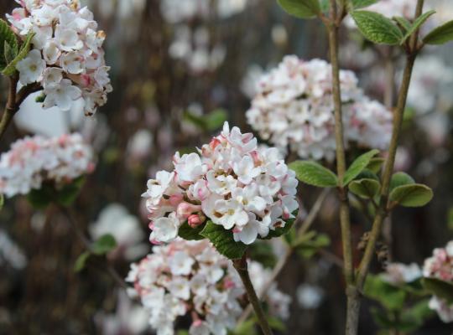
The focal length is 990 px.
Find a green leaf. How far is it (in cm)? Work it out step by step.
Position in the image: (377, 28)
Edges: (351, 13), (400, 40)
Span in pixels = sqrt((400 - 351)**2 + (40 - 13)**2) = 56 px
True span ~ 2.5 cm
Distance from the camera = focal length * true span / span in pixels = 990 * 2.5 / 56 = 44.2 cm
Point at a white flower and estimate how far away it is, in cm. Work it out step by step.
Position in the image: (61, 95)
Edges: (44, 100), (80, 90)
Span in pixels = sqrt((80 - 44)**2 + (100 - 90)**2) = 37 px
True span ~ 1.6 cm
Distance from the camera = focal length * true span / span in pixels = 990 * 1.6 / 37 = 42.8 cm
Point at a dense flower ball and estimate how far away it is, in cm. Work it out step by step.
Position in the image: (223, 189)
Edges: (146, 201), (295, 179)
Span in pixels = sqrt((295 - 146)**2 + (201 - 179)**2) = 151 px
True span ~ 6.1 cm
Distance from the camera = focal length * true span / span in pixels = 990 * 6.1 / 151 = 40.0 cm
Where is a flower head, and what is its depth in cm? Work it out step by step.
Position in the image: (312, 110)
Edges: (255, 96), (391, 128)
Span in pixels = sqrt((391 - 255)**2 + (128 - 96)**2) = 140 px
True span ~ 8.1 cm
Distance from the camera = focal length * true span / span in pixels = 990 * 8.1 / 140 = 57.3 cm
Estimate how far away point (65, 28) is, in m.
0.42
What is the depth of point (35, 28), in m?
0.41
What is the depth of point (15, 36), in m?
0.42
